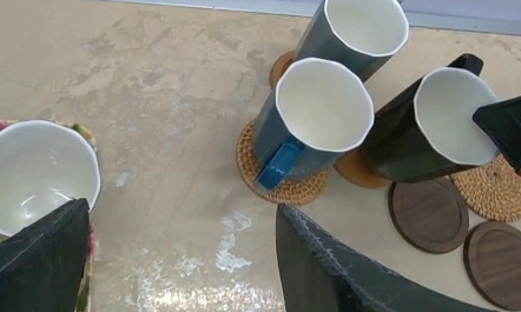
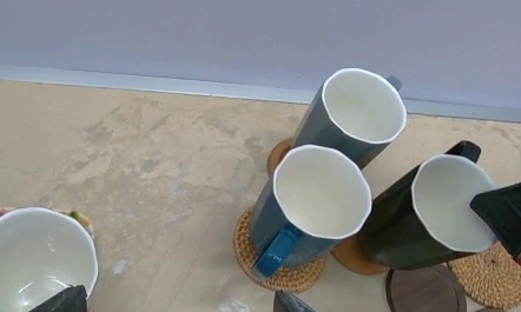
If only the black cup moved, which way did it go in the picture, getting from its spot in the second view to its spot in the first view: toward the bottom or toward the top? toward the top
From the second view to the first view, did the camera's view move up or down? down
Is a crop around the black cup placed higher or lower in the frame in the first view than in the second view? higher
